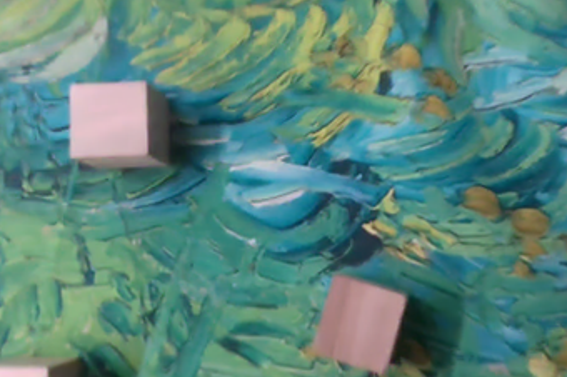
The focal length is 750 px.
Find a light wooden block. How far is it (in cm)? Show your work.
Location: (366, 306)
Edges: (348, 364), (371, 284)
Apparent span = sqrt((371 - 348)**2 + (364 - 284)**2) = 83 px
Physical span ~ 3.0 cm
Distance = focal length * physical span / apparent span = 750 * 3.0 / 83 = 27.1 cm
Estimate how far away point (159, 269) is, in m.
0.312
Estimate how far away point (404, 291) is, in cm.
30.5
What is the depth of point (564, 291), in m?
0.299
